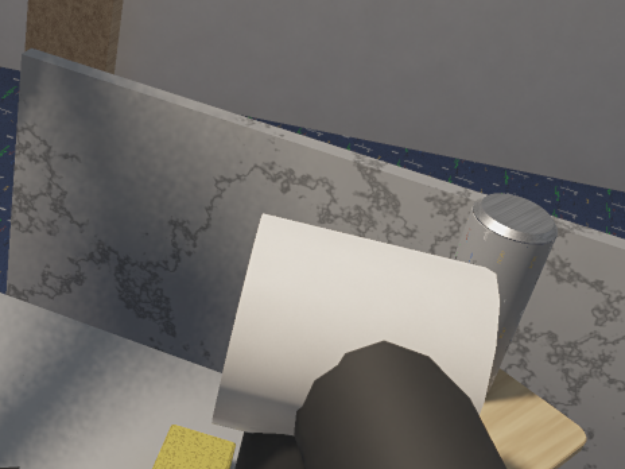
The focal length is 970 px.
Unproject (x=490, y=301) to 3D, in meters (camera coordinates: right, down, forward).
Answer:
(0.081, 0.030, 0.442)

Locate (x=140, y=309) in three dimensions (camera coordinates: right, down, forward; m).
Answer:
(-0.194, 0.085, 1.085)

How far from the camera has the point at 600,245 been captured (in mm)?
909

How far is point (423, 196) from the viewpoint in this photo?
930mm

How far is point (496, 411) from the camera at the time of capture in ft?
2.109

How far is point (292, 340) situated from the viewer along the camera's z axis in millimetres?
423

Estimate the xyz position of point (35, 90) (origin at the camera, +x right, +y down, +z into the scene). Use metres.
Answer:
(-0.284, -0.147, 0.984)

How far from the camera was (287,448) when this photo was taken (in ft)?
1.471

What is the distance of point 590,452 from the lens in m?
1.020

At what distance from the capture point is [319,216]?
0.969 meters

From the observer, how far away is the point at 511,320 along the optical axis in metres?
0.607

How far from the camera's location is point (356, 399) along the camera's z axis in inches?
16.09

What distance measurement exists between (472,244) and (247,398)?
0.213 m
